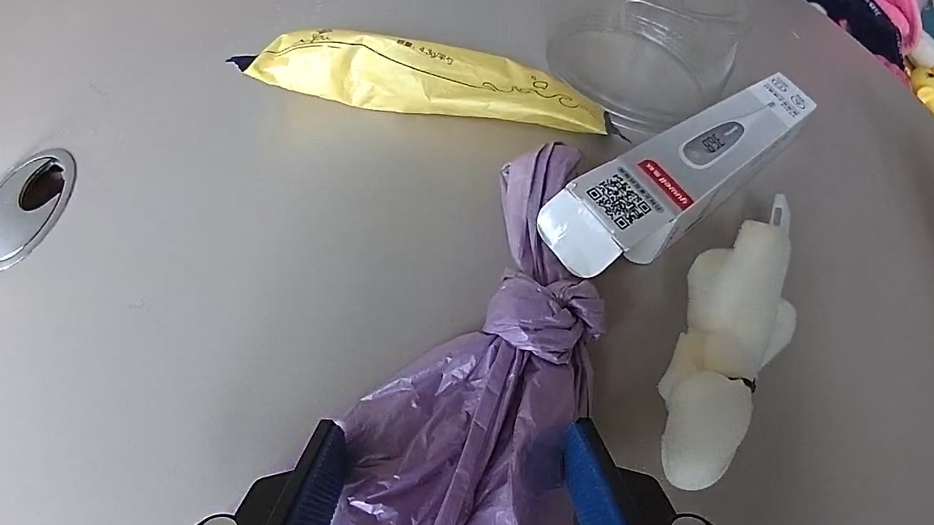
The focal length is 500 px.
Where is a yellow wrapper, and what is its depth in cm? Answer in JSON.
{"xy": [390, 73], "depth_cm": 15.9}
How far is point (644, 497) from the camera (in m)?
0.09
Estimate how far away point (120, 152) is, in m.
0.17
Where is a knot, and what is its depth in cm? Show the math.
Pixel: (538, 318)
Opposite edges: (496, 292), (599, 334)
Apparent size = √((599 − 496)² + (334 − 292)²) = 111 px
Actual size ≈ 3.2 cm
Depth = focal length × actual size / apparent size = 500 × 3.2 / 111 = 14.4 cm
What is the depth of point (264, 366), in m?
0.14
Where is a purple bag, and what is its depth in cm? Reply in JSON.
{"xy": [453, 485], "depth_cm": 11.8}
